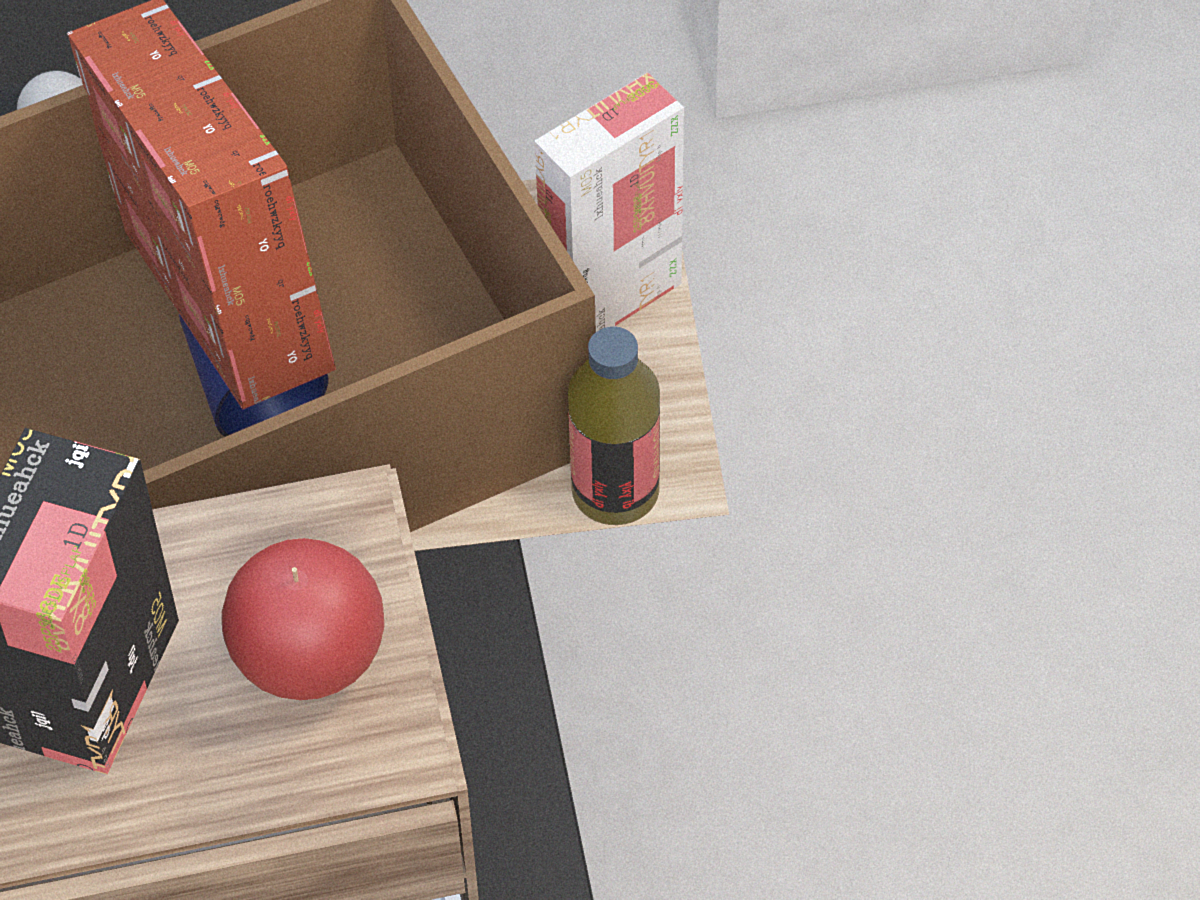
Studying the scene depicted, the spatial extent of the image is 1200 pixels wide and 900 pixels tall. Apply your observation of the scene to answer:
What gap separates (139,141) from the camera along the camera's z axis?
1926 mm

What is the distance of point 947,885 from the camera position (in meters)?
2.842

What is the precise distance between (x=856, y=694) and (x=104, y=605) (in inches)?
58.37

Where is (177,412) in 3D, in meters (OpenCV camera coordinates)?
(-0.277, -0.025, 2.097)

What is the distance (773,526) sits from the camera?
120.23 inches

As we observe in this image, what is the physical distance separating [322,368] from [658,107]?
10.46 inches

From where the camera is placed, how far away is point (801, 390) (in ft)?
10.305

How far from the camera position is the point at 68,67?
2608 millimetres

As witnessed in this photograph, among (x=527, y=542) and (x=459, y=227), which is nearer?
(x=459, y=227)

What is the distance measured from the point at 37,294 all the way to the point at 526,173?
1197mm

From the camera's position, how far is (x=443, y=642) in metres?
2.002

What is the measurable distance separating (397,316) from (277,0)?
542 millimetres

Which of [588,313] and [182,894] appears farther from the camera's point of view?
[588,313]

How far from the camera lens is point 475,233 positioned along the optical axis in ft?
6.935

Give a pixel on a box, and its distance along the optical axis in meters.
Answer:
[204,201], 1.869 meters

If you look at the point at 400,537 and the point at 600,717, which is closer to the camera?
the point at 400,537

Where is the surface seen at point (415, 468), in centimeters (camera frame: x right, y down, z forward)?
(-11.5, 1.2, 199.2)

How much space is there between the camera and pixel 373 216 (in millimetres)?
2186
